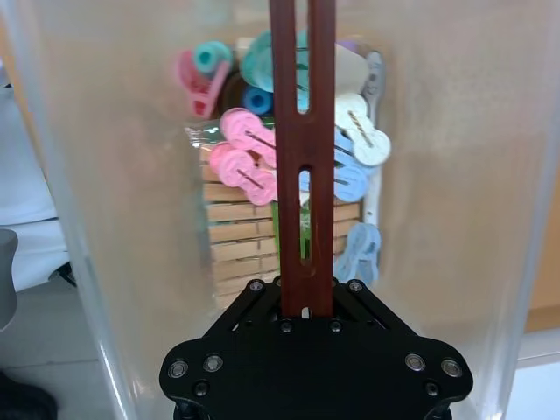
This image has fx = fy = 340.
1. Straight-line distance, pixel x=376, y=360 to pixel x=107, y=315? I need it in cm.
I get 29.5 cm.
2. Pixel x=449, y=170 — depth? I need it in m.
0.308 m or so.
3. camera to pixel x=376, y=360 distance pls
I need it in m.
Roughly 0.110 m.
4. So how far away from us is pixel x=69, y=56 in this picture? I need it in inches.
10.1 in.
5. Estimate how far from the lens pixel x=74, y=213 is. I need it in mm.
It's 295 mm away.
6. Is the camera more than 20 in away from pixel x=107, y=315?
no
